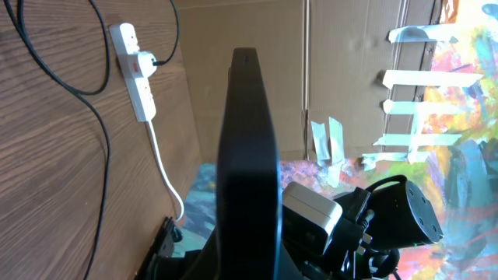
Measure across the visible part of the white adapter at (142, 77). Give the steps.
Real size ~ 20.0 cm
Opposite edges: (125, 24), (154, 115)
Size in the image = sqrt((154 - 125)**2 + (115 - 24)**2) = 96 px
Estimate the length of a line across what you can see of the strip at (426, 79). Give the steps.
Real size ~ 34.8 cm
Opposite edges: (383, 79), (478, 79)
Size in the image = 478 - 383 = 95 px
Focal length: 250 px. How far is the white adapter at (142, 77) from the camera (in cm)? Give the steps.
Distance from the camera = focal length * real size / size in the image = 250 * 20.0 / 96 = 52.1 cm
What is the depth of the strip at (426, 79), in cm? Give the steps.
Distance from the camera = focal length * real size / size in the image = 250 * 34.8 / 95 = 91.6 cm
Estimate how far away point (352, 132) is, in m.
0.99
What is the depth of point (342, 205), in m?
0.18
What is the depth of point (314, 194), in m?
0.18
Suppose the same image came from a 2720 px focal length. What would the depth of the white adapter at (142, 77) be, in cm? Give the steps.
Distance from the camera = focal length * real size / size in the image = 2720 * 20.0 / 96 = 566.7 cm
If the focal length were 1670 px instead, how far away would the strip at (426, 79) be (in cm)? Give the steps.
Distance from the camera = focal length * real size / size in the image = 1670 * 34.8 / 95 = 611.7 cm
